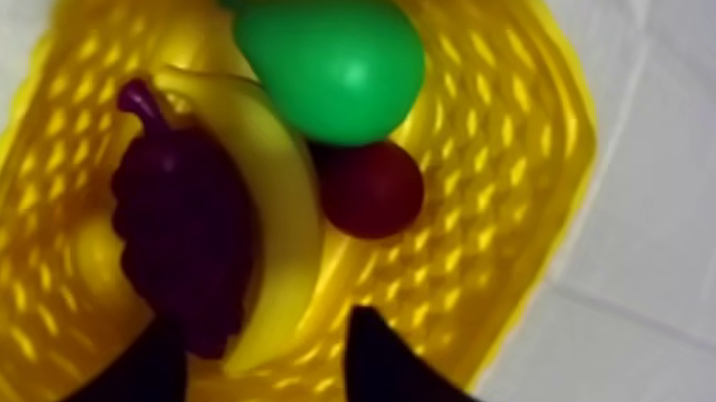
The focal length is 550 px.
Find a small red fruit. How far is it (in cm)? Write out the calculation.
Position in the image: (372, 189)
Endpoints: (318, 191), (423, 189)
Span in the image = √((423 − 318)² + (191 − 189)²) = 105 px
Real span ≈ 4.4 cm
Distance = focal length × real span / span in the image = 550 × 4.4 / 105 = 23.0 cm
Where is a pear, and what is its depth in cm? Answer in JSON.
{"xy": [334, 63], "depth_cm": 18.7}
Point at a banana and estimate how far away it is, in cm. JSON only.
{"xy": [279, 206], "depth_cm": 22.2}
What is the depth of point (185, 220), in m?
0.200
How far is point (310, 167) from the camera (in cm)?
22.2
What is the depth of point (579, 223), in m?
0.285
